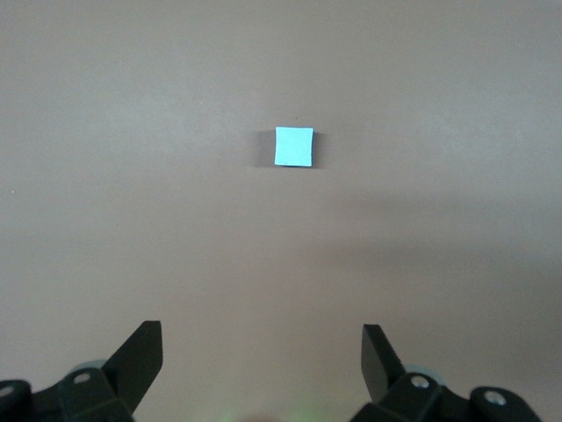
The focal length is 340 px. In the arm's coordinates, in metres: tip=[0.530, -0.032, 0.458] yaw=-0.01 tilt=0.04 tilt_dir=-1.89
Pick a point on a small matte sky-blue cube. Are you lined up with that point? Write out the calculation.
Small matte sky-blue cube: pixel (293, 141)
Spot straight below the gripper: (281, 216)
Offset right in the image ≈ 0.023 m
Offset up in the image ≈ 0.129 m
Image right, in the arm's axes = (cos(yaw), sin(yaw)) = (cos(-0.01), sin(-0.01)) = (1.000, -0.010)
Image up, in the arm's axes = (-sin(yaw), cos(yaw)) = (0.010, 1.000)
Move = offset right × image right + offset up × image up = 0.023 × (1.000, -0.010) + 0.129 × (0.010, 1.000) = (0.024, 0.129) m
Target = tip + move = (0.530, -0.032) + (0.024, 0.129) = (0.554, 0.097) m
Distance to move = √(0.024² + 0.129²) = 0.131 m
Lined up (within 0.02 m)? 0.131 ≥ 0.02, so no
